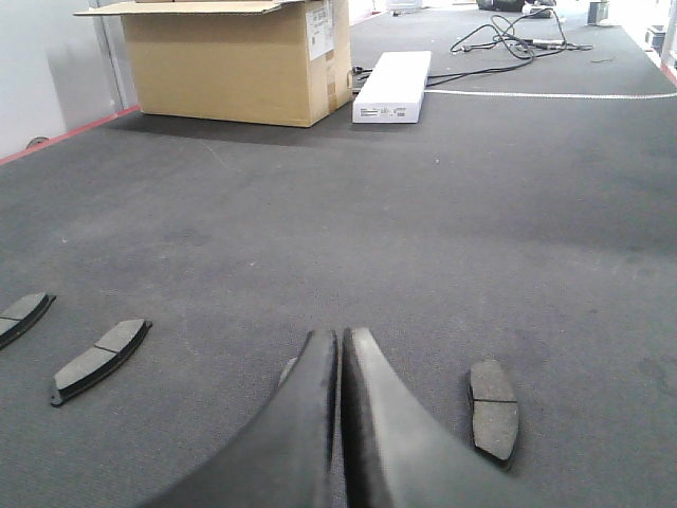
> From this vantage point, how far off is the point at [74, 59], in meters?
1.225 m
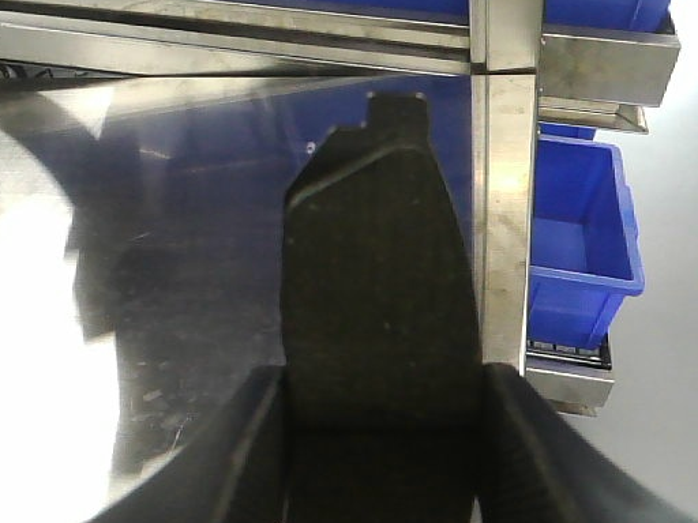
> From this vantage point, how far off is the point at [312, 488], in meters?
0.120 m
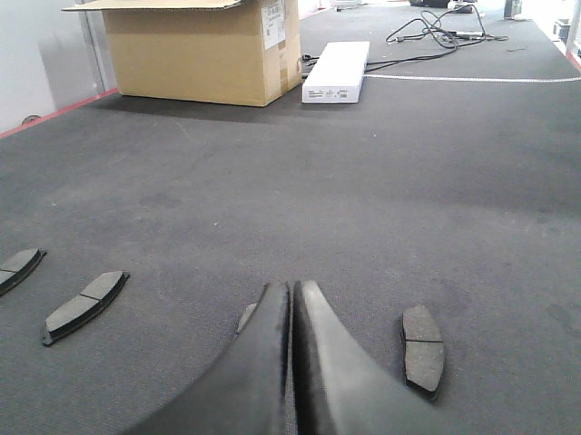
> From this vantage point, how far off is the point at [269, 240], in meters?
0.589 m
